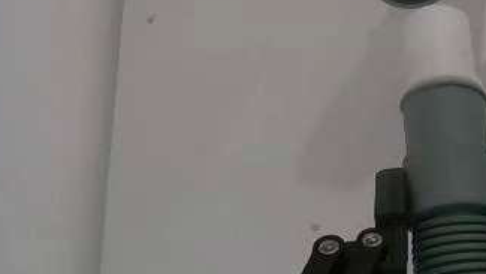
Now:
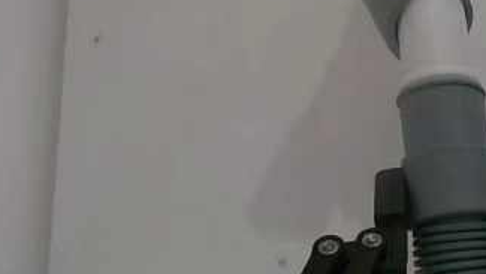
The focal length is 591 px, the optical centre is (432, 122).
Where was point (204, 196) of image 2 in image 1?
[245, 165]
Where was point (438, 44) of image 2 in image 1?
moved
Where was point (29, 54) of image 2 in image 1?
[90, 35]
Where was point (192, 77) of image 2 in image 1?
[237, 55]
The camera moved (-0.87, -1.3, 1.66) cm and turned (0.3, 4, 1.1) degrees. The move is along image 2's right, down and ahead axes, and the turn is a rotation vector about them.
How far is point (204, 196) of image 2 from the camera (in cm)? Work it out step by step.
Match in image 1: (245, 165)
Lens distortion: small
Without the rotation = (245, 165) rotated by (-0.3, -4, -1.1) degrees = (199, 173)
Parallax in y = 173 − 196 = -23 px
Pixels from centre = 173 − 122 = 51 px
Depth = (focal length × move down − pixels from centre × move ahead) ÷ parallax = (591 × (-1.3) − 51 × 1.66) ÷ (-23) = (-768.3 − 84.66) ÷ (-23) = -852.96 ÷ (-23) = 37.1 cm
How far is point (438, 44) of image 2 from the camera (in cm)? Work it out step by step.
Match in image 1: it moved, so can't triangulate
Depth ≈ 18.3 cm
